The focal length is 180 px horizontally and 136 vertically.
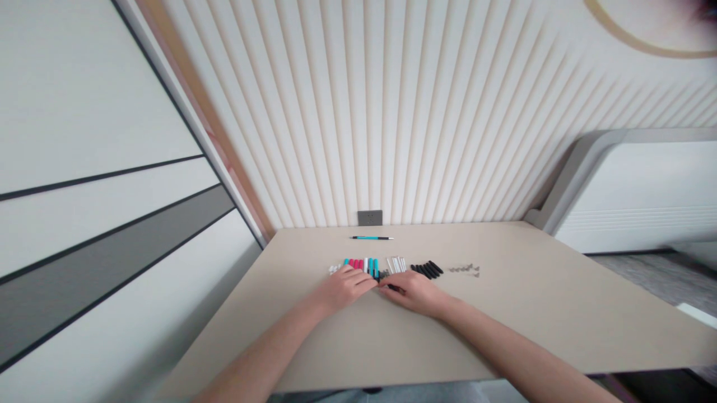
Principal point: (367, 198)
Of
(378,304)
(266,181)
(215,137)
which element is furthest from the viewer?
(266,181)

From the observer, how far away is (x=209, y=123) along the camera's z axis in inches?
16.44

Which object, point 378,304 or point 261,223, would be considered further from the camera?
point 261,223

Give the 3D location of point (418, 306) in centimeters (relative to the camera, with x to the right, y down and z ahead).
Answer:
(9.3, 26.2, 32.3)

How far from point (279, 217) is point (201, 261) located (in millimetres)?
254

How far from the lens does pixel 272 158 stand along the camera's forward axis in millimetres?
485

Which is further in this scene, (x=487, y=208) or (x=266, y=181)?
(x=487, y=208)

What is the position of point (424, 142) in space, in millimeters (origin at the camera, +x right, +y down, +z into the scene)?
(155, -205, 486)

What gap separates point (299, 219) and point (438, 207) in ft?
1.64

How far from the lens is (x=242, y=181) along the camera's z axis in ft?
1.73

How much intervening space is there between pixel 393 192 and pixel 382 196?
0.04m

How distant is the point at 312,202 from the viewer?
1.932 feet

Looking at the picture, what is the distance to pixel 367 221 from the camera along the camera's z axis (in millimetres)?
651

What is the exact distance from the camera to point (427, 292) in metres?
0.33

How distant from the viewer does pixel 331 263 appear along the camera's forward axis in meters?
0.48

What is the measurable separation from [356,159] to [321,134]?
12.2cm

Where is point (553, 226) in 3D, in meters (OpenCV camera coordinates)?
(0.651, 0.130, 0.619)

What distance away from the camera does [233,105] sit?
39.8cm

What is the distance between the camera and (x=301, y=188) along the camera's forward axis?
0.55 metres

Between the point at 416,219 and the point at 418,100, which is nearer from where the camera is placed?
the point at 418,100

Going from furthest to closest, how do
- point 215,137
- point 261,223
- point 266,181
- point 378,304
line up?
point 261,223 > point 266,181 > point 215,137 > point 378,304

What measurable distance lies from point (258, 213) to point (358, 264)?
419 millimetres

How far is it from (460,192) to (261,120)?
637 mm
